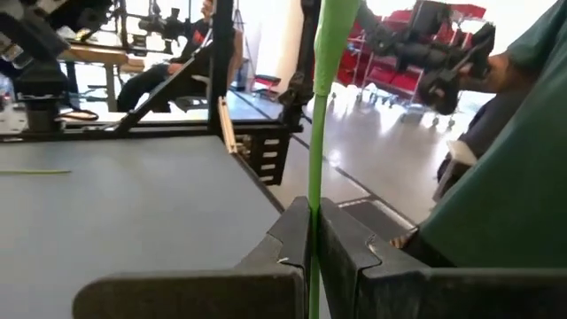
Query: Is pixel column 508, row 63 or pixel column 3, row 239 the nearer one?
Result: Pixel column 3, row 239.
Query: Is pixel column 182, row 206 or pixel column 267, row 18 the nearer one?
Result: Pixel column 182, row 206.
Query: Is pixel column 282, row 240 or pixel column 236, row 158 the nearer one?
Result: Pixel column 282, row 240.
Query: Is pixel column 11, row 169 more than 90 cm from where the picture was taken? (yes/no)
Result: No.
